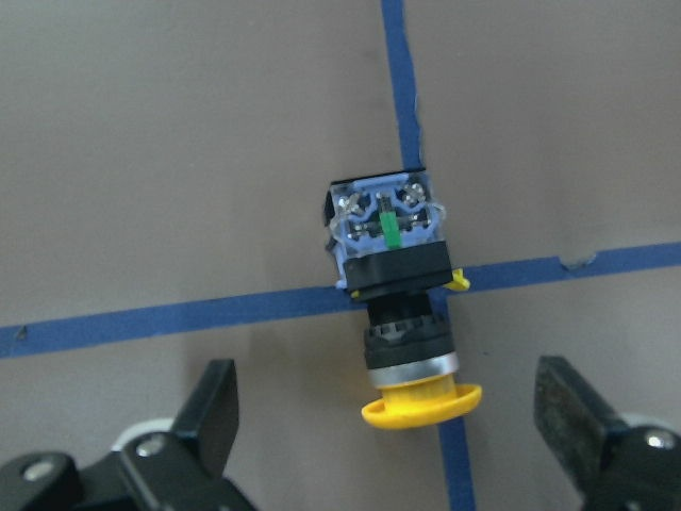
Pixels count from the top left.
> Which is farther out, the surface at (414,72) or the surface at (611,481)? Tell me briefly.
the surface at (414,72)
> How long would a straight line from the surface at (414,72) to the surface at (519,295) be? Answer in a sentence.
That's roughly 3.8 inches.
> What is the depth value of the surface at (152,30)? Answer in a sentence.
The camera is 7.1 inches from the surface at (152,30).
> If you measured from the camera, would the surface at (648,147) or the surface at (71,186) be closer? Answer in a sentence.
That's the surface at (71,186).
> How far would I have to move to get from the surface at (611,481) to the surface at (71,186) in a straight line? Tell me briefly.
Estimated: 6.8 inches.
